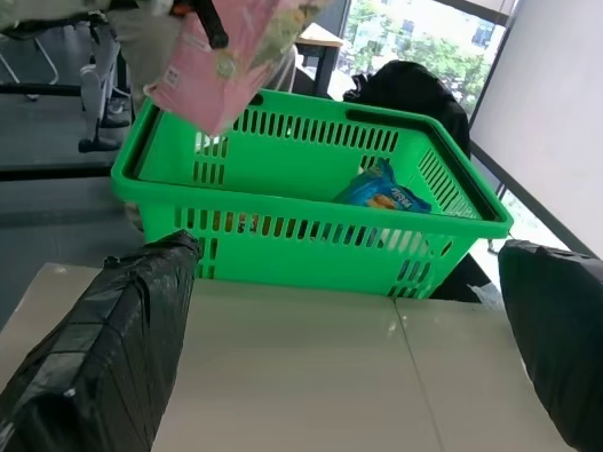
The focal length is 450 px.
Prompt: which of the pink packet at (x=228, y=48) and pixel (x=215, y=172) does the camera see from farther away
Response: pixel (x=215, y=172)

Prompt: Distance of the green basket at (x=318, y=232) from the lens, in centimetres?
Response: 46

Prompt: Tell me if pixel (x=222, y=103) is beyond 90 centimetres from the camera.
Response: No

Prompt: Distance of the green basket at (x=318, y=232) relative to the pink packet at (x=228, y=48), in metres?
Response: 0.20

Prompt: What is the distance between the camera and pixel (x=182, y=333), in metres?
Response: 0.09

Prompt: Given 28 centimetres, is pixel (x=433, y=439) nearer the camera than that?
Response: No

